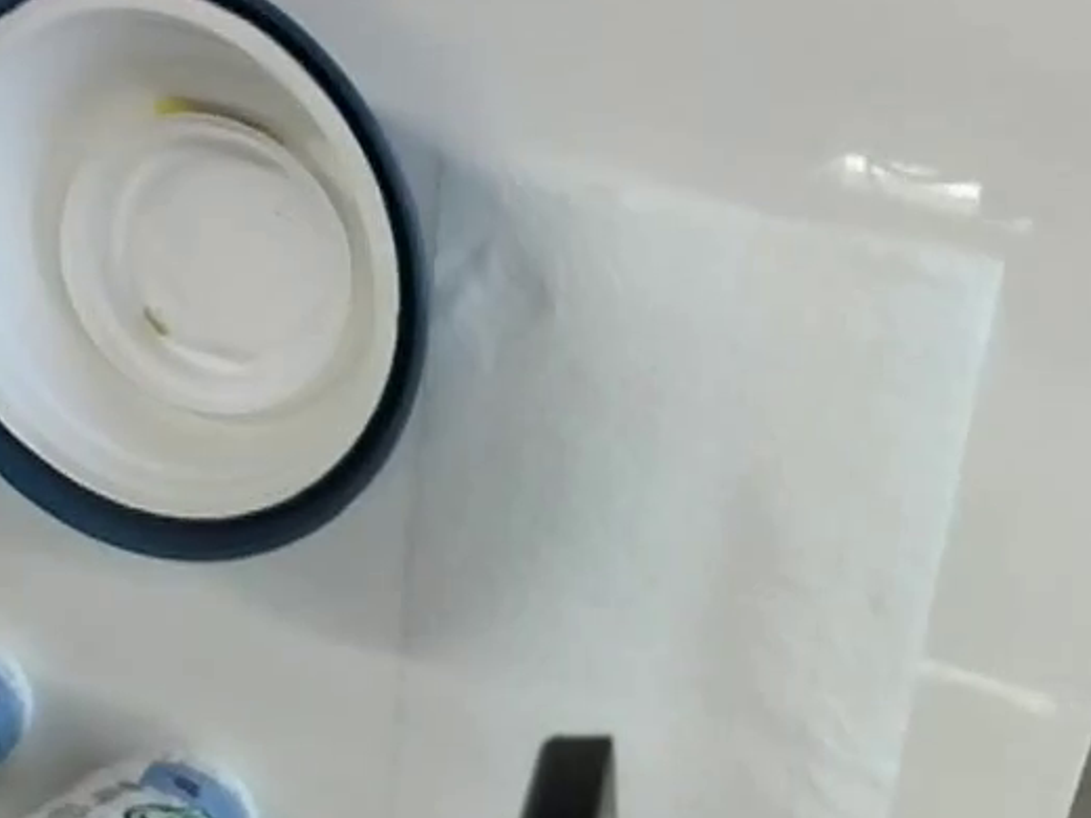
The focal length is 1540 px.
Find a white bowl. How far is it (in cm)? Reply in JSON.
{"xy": [135, 133], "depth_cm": 49.6}
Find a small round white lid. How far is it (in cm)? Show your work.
Location: (200, 231)
Edge pixels: (205, 114), (205, 416)
Size in the image = 416 - 114 = 302 px
True size ~ 9.7 cm
Depth = focal length * true size / size in the image = 1540 * 9.7 / 302 = 49.5 cm
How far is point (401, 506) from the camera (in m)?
0.535
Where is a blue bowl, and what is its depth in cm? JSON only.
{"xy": [162, 535], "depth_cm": 48.8}
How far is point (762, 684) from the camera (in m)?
0.527
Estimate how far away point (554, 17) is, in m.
0.469
